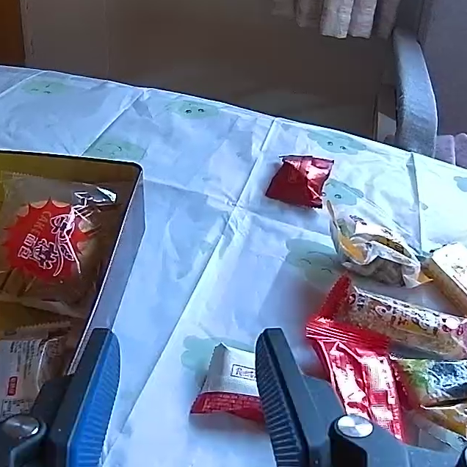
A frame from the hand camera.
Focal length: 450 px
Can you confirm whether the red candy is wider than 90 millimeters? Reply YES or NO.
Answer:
NO
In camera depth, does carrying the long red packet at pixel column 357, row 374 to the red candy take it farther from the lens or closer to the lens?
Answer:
farther
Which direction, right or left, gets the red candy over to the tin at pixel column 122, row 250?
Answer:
left
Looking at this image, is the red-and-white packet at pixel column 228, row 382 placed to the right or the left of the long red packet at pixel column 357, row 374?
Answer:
left
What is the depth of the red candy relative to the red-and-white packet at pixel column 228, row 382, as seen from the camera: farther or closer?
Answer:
farther
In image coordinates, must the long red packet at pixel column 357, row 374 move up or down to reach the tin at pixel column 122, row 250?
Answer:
up
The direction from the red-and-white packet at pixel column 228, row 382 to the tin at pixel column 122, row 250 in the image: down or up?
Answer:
up
